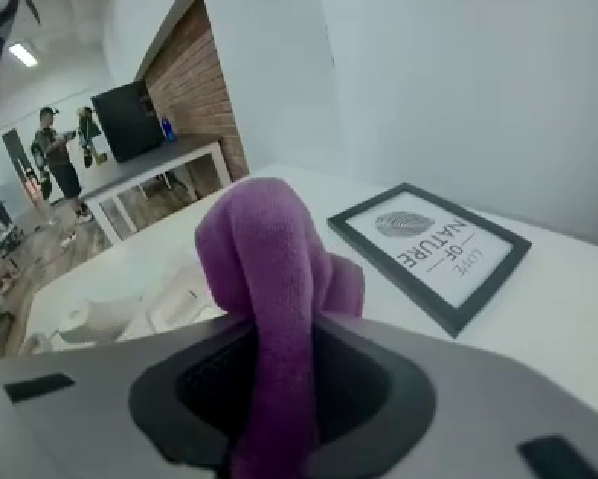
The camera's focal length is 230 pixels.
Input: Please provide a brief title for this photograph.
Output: Gripper Above a White Table
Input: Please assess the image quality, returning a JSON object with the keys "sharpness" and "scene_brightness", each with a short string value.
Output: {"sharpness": "somewhat soft", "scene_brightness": "bright"}
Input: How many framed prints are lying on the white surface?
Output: There is one framed print lying on the white surface.
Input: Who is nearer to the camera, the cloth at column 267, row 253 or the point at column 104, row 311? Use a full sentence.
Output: Comparing how far the cloth at column 267, row 253 and the point at column 104, row 311 are from the camera, the nearer is the cloth.
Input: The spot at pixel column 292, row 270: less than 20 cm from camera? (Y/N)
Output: Y
